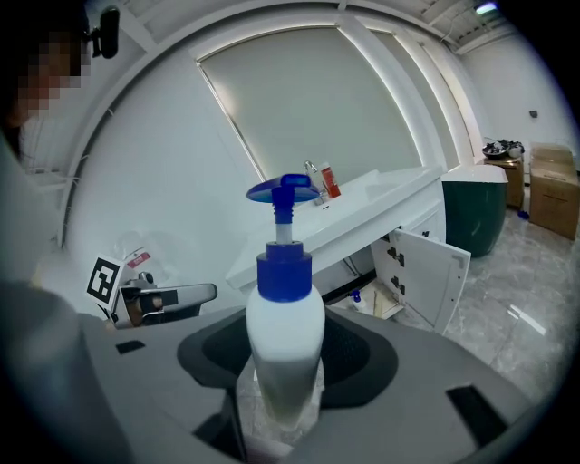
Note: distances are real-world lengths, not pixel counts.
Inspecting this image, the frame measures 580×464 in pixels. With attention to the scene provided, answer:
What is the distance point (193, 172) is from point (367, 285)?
1.359m

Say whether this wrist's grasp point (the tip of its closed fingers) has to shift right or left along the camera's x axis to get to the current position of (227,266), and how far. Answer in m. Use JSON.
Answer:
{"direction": "left", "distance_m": 0.438}

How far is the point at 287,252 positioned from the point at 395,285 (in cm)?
80.8

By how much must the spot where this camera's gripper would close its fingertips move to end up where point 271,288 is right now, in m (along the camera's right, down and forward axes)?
(-0.004, -0.023, -0.032)

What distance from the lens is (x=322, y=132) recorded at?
874mm

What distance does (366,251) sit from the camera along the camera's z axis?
0.983 meters

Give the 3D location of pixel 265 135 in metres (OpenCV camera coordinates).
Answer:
(-0.171, -0.713, 0.842)

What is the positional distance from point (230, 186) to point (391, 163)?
1346 mm

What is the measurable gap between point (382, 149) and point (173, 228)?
1800mm

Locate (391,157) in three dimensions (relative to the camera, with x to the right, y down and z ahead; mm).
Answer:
(916, -713, 980)

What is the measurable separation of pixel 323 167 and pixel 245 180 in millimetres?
482

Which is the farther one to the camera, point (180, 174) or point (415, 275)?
point (180, 174)

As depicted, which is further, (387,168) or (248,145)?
(387,168)

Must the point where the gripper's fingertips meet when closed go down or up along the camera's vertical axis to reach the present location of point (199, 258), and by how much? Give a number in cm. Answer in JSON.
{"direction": "down", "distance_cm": 11.3}

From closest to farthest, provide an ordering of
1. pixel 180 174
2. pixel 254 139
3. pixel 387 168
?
pixel 180 174
pixel 254 139
pixel 387 168

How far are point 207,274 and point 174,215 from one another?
0.489 m

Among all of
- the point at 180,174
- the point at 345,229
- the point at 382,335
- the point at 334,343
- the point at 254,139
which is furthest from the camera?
the point at 254,139

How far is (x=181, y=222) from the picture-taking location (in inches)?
31.79

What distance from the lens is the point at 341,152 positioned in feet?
3.033

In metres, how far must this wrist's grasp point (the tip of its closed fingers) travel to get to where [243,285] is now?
0.358

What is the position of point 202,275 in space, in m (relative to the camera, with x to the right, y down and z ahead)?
(-0.657, 0.296, 0.911)

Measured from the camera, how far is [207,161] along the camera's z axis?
74.2 cm

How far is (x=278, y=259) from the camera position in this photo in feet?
0.253

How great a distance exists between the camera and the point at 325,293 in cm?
107.2

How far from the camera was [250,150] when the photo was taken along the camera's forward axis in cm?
86.2

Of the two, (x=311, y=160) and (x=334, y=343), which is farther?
(x=311, y=160)

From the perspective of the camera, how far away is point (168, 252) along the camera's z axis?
0.834m
